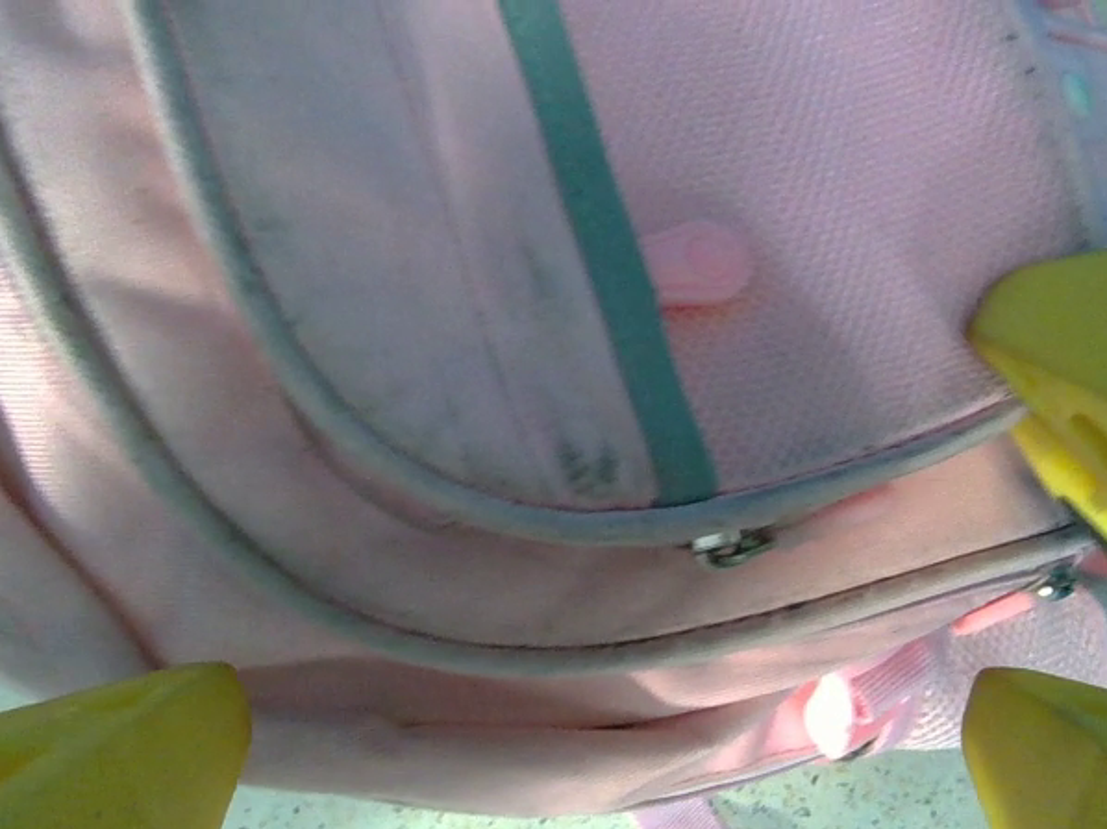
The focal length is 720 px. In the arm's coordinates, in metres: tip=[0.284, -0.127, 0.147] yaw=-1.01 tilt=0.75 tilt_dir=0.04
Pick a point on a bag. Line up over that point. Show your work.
Bag: at (491, 378)
Where the gripper would land: (513, 668)
Error right in the image ≈ -0.011 m
Error up in the image ≈ 0.047 m
Image right, in the arm's axes = (cos(yaw), sin(yaw)) = (cos(-1.01), sin(-1.01)) = (0.532, -0.847)
Image up, in the arm's axes = (-sin(yaw), cos(yaw)) = (0.847, 0.532)
Move = error right × image right + error up × image up = -0.011 × (0.532, -0.847) + 0.047 × (0.847, 0.532) = (0.034, 0.034) m
Goal = tip + move = (0.284, -0.127) + (0.034, 0.034) = (0.318, -0.093) m
Length of the move = √(0.034² + 0.034²) = 0.048 m
Lined up before moving (within 0.02 m)? 0.048 ≥ 0.02, so no
